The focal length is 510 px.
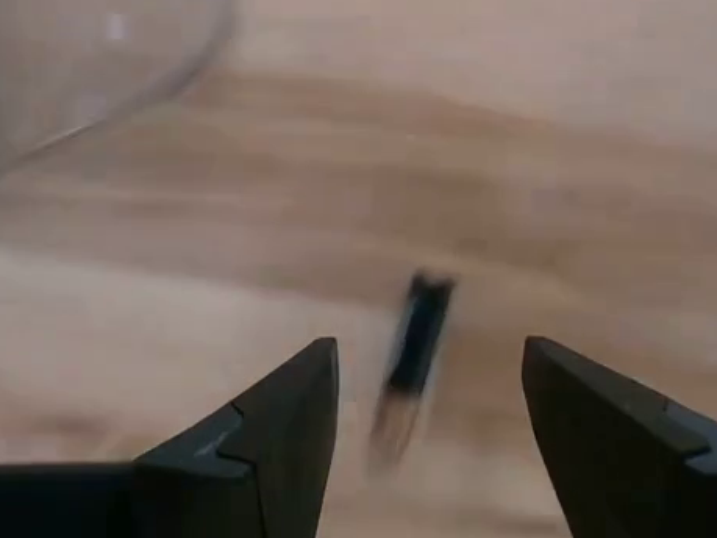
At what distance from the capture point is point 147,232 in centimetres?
14.0

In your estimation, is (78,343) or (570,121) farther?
(78,343)

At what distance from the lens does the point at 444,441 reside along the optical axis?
0.452ft

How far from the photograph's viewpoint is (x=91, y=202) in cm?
14.1

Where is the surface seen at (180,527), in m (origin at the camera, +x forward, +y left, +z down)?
(0.042, 0.015, 0.021)

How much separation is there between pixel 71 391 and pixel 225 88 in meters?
0.097

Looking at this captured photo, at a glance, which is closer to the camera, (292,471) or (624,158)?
(292,471)

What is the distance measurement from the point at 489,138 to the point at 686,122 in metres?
0.047

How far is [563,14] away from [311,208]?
0.253 ft

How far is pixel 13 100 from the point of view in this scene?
0.459 ft

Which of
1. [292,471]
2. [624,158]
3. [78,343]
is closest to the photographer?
[292,471]

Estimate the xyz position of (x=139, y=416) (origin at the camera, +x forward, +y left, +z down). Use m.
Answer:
(0.149, 0.063, 0.042)

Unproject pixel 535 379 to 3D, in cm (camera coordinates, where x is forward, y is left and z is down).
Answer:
(9.6, -3.4, 2.1)

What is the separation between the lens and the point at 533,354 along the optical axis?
9.8cm

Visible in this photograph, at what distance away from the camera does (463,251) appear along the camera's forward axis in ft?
0.425

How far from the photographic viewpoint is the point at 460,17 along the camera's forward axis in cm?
12.2

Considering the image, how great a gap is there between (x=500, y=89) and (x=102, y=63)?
10.2cm

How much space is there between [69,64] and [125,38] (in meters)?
0.017

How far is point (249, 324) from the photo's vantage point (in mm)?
140

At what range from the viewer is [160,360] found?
145 millimetres

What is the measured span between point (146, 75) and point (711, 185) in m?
0.145

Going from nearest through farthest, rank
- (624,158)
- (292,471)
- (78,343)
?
1. (292,471)
2. (624,158)
3. (78,343)

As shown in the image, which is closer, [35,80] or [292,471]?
[292,471]
